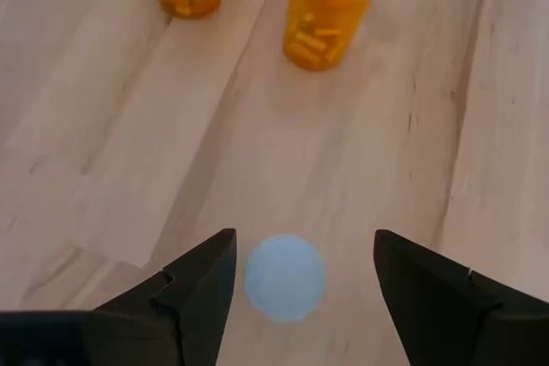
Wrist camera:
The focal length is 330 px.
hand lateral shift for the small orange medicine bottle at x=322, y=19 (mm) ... right: 12
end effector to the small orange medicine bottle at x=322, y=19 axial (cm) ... 9.4
